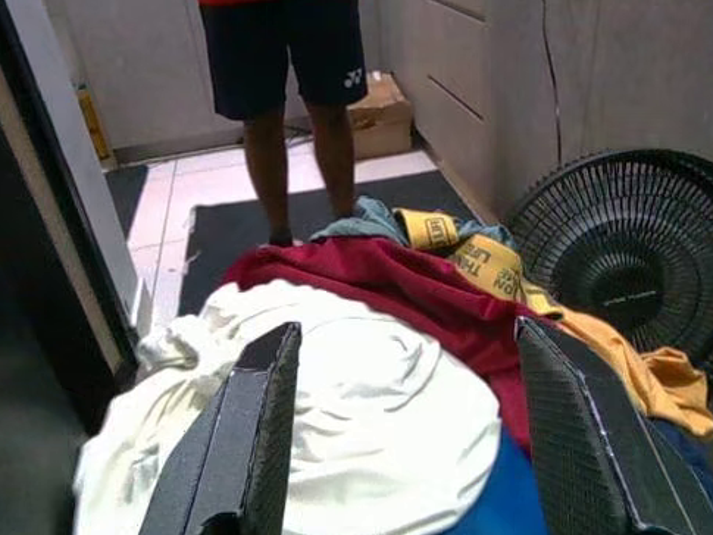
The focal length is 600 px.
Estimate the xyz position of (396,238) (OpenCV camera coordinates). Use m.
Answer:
(0.027, -0.019, 0.420)

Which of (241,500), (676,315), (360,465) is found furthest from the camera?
(676,315)

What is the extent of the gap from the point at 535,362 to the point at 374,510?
8.16 inches

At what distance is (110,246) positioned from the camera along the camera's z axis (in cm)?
131.9

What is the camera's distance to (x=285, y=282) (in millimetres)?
429

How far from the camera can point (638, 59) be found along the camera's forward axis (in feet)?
3.13

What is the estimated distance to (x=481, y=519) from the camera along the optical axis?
290mm

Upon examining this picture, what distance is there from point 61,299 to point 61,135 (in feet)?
2.65

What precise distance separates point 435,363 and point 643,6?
0.81 m

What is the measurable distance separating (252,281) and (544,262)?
1.338 feet

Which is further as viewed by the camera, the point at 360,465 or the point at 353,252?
the point at 353,252

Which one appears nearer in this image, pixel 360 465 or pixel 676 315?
pixel 360 465

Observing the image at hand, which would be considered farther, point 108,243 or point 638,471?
point 108,243

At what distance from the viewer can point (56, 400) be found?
375mm

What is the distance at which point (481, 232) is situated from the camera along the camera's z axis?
1.405ft

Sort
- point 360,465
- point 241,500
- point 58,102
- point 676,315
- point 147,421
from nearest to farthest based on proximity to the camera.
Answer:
point 241,500 → point 360,465 → point 147,421 → point 676,315 → point 58,102

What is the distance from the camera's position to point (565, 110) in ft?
3.93

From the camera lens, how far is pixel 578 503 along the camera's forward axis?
0.263ft

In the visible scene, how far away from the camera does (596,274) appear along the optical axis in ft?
2.40

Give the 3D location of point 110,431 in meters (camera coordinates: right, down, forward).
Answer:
(-0.156, 0.105, 0.381)

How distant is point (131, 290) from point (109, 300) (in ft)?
0.47

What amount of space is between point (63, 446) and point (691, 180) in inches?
27.21

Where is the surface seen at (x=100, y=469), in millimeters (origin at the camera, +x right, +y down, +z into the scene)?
(-155, 123, 362)
